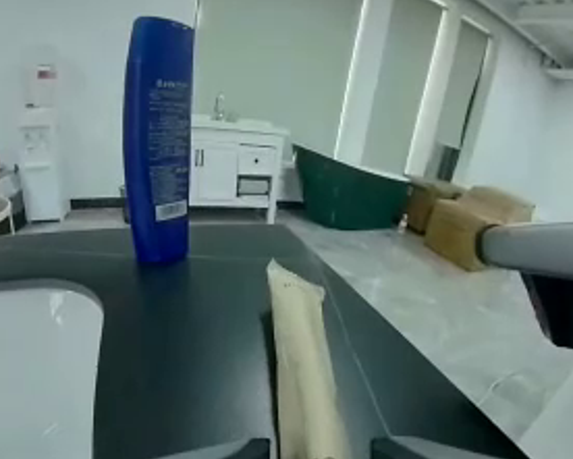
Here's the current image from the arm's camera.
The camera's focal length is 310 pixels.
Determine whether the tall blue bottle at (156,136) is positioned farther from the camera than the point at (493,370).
No.
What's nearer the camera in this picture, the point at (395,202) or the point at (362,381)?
The point at (362,381).
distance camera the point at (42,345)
0.5 feet.
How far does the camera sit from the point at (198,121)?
7.4 feet.
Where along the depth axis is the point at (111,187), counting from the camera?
8.8 feet.
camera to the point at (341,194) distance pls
8.7 feet.
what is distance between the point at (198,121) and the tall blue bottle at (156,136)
7.3 feet.
